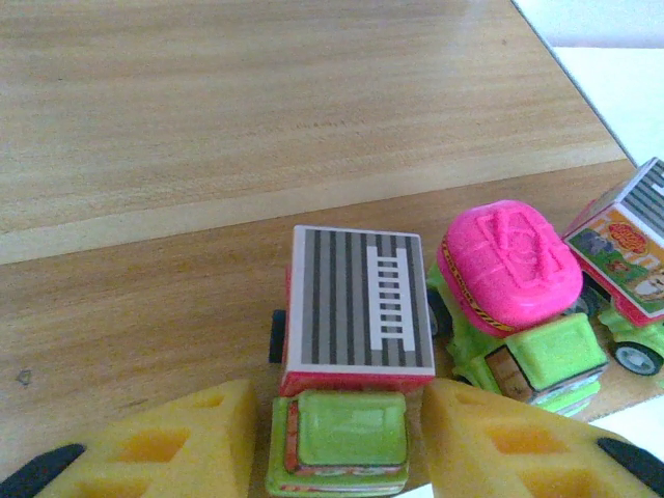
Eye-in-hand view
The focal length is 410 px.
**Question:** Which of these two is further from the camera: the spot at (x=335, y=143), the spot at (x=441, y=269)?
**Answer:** The spot at (x=335, y=143).

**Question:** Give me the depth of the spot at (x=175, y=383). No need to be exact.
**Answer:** 0.10 m.

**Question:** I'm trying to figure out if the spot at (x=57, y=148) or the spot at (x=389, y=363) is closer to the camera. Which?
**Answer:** The spot at (x=389, y=363).

